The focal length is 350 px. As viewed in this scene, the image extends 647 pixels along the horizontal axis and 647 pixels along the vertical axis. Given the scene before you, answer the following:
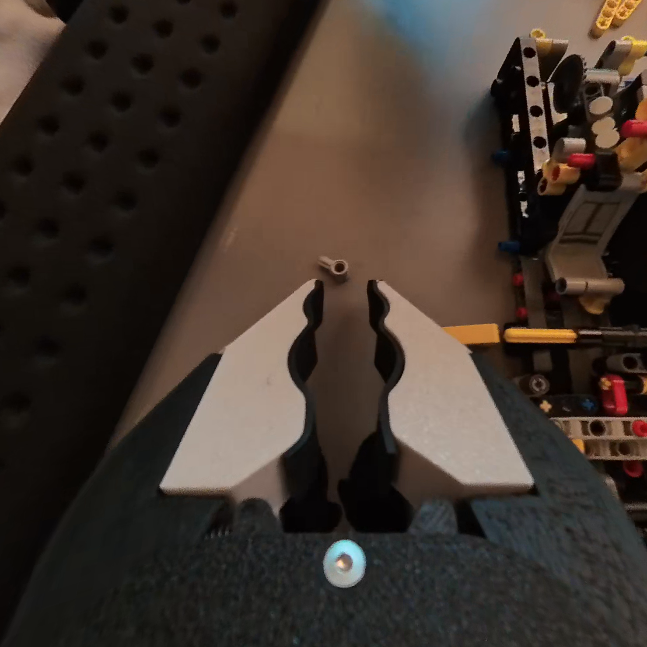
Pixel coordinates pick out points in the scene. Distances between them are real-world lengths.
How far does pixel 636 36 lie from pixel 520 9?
0.225ft

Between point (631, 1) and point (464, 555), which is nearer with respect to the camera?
point (464, 555)

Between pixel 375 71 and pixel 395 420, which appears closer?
pixel 395 420

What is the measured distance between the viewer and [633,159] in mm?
115

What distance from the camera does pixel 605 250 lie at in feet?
0.471

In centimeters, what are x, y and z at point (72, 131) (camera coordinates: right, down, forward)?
(-10.7, -8.3, 16.1)

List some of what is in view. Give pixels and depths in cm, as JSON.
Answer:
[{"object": "tiny grey peg", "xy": [334, 265], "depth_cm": 16.1}, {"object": "big lego model", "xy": [640, 310], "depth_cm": 12.8}]

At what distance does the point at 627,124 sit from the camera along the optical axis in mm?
105

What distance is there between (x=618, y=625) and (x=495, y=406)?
3.9 centimetres

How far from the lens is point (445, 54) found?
0.189m

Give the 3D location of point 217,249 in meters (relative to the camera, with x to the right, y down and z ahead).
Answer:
(-0.049, -0.034, 0.170)

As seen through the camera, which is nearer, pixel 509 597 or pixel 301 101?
pixel 509 597

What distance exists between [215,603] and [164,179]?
15.6cm

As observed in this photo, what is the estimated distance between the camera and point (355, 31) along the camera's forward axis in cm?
19.4

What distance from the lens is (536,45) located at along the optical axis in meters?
0.158

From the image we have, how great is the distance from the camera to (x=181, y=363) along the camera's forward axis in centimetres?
16.0

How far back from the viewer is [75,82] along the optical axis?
0.548 ft

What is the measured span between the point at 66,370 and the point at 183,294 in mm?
52
